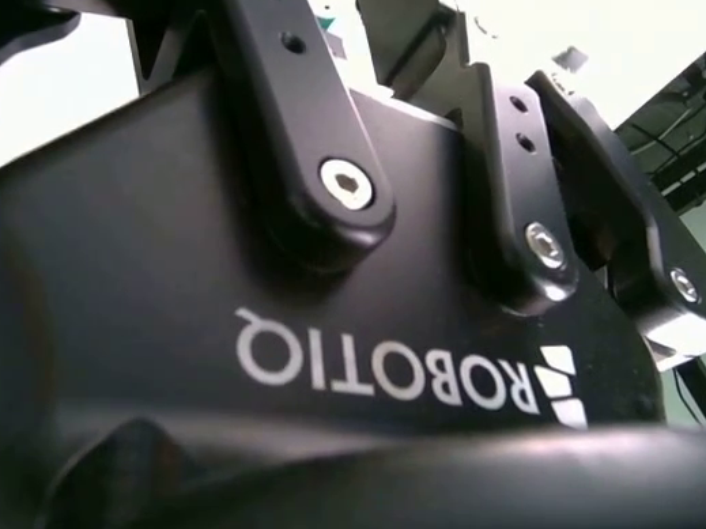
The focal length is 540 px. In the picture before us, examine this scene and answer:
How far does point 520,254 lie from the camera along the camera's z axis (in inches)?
3.32

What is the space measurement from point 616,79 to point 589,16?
29 millimetres

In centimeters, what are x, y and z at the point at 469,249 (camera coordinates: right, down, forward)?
(1.9, -0.3, 9.1)

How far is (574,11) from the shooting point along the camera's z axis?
17.0 cm

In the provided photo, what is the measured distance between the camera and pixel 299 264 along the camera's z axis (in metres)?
0.072

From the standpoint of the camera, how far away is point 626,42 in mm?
180

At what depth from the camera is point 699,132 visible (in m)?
1.294

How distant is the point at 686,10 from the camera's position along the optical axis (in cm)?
17.3

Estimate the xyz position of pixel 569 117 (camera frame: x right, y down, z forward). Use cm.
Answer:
(5.4, -3.7, 13.6)

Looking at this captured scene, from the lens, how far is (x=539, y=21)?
0.563 feet

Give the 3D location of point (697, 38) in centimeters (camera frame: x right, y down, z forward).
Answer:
(11.5, -7.5, 18.1)

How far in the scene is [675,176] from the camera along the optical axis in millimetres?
1336

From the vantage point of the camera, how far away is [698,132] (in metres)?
1.295
